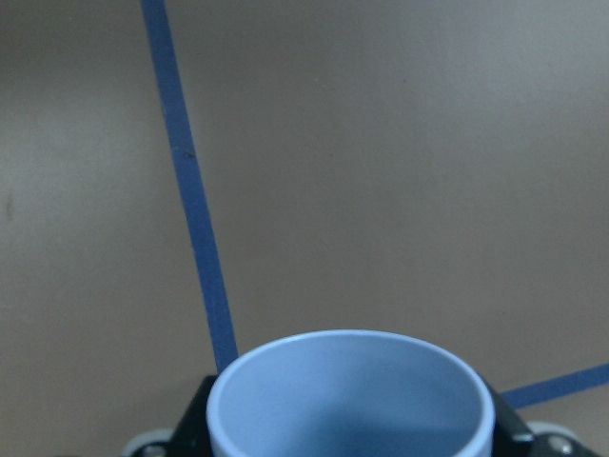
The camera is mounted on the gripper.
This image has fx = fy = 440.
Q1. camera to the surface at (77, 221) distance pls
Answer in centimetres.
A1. Seen from the camera, the surface at (77, 221) lies at a depth of 18.2 centimetres.

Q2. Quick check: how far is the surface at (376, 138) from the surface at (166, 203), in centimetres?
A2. Going straight from the surface at (376, 138) to the surface at (166, 203) covers 9.8 centimetres.

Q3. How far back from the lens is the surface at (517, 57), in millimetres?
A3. From the viewpoint of this photo, the surface at (517, 57) is 214 millimetres away.

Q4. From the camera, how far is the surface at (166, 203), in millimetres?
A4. The surface at (166, 203) lies at roughly 187 millimetres from the camera.

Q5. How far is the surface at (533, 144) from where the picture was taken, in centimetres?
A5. The surface at (533, 144) lies at roughly 21.5 centimetres from the camera.

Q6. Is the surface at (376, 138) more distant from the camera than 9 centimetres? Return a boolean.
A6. True

